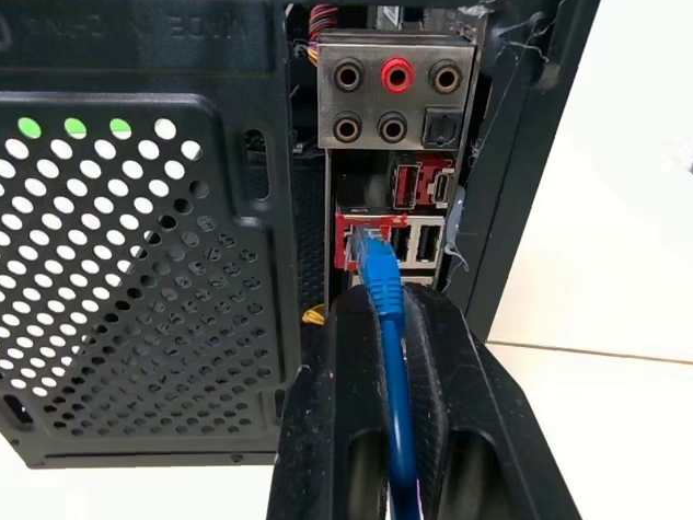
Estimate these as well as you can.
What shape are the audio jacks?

The audio jacks are round.

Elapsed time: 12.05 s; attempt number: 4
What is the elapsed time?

12.05 s

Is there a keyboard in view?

No, there isn't.

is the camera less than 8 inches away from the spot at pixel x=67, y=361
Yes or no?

yes

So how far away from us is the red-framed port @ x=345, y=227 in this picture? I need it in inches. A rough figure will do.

5 inches

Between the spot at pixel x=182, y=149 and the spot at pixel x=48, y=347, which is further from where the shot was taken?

the spot at pixel x=48, y=347

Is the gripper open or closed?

Closed on a cable

